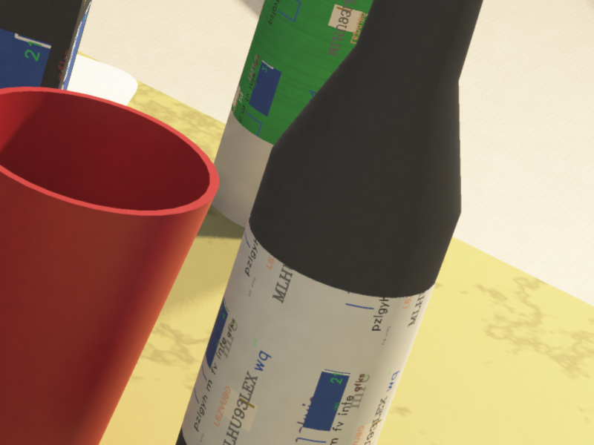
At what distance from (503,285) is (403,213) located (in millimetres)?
329

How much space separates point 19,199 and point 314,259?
9.3cm

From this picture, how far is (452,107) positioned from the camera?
65.9cm

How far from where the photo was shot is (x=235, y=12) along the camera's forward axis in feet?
10.997

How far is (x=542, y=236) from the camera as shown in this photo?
2955mm

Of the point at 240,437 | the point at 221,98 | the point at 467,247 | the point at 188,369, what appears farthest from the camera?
the point at 221,98

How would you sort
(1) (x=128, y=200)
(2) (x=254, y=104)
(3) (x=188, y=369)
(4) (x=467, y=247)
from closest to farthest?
(1) (x=128, y=200) < (3) (x=188, y=369) < (2) (x=254, y=104) < (4) (x=467, y=247)

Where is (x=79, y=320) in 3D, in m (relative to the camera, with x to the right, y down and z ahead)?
(-0.067, 0.030, 0.702)

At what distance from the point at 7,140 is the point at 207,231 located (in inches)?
8.07

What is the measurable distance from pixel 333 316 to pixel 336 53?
26.8 cm

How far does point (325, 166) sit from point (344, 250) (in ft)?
0.082

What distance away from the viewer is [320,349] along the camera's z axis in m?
0.670

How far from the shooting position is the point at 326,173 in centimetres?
65.4

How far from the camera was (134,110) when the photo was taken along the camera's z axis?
0.753 metres

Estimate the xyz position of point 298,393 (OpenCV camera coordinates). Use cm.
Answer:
(0.0, 5.1, 67.7)

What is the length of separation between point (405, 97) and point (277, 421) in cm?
10.8

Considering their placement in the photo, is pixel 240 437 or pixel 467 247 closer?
pixel 240 437

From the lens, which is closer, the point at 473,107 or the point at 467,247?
the point at 467,247

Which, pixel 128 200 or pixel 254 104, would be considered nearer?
pixel 128 200

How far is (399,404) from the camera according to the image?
0.856 m

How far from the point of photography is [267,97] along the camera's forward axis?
3.056 feet

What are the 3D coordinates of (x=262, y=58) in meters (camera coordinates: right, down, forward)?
(-0.014, -0.067, 0.932)

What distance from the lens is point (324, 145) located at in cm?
65.6
